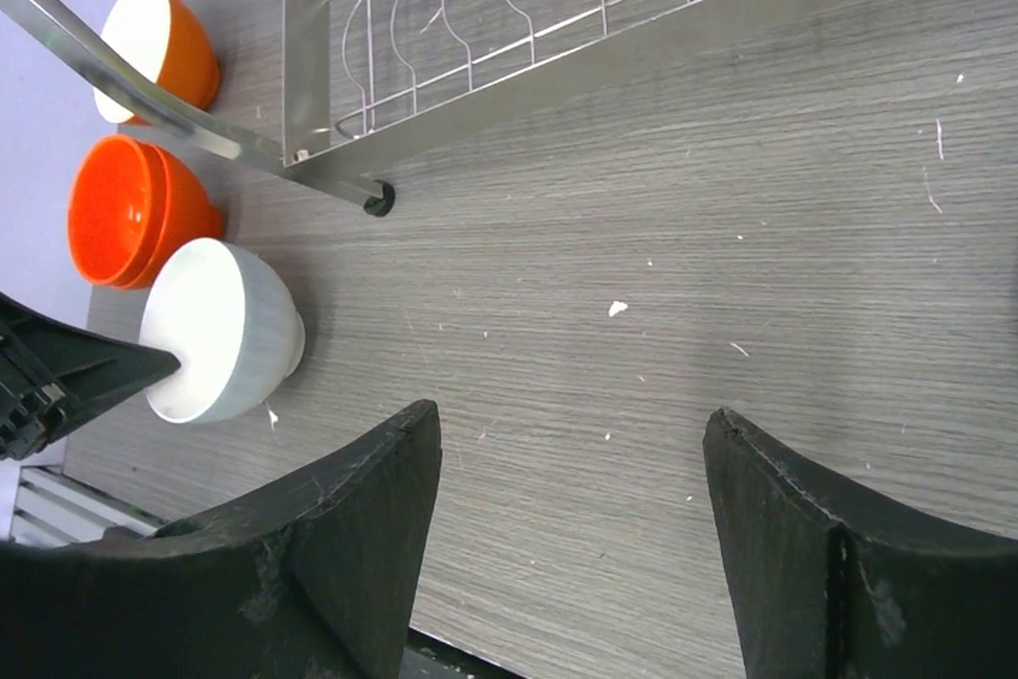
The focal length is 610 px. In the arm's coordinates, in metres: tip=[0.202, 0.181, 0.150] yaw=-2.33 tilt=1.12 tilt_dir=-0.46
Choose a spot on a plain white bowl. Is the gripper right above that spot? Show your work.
Plain white bowl: at (222, 318)
Where the gripper would land: (741, 432)
Error right in the image: about -0.297 m
Error up in the image: about 0.071 m
Image right, in the arm's axes = (cos(yaw), sin(yaw)) = (cos(-2.33), sin(-2.33)) = (-0.688, -0.725)
Image up, in the arm's axes = (-sin(yaw), cos(yaw)) = (0.725, -0.688)
Move = error right * image right + error up * image up = -0.297 * (-0.688, -0.725) + 0.071 * (0.725, -0.688) = (0.256, 0.166) m
Target = tip + move = (0.202, 0.181) + (0.256, 0.166) = (0.458, 0.347) m
Length of the move = sqrt(0.256^2 + 0.166^2) = 0.305 m
Lined up (within 0.02 m)? 0.305 >= 0.02, so no
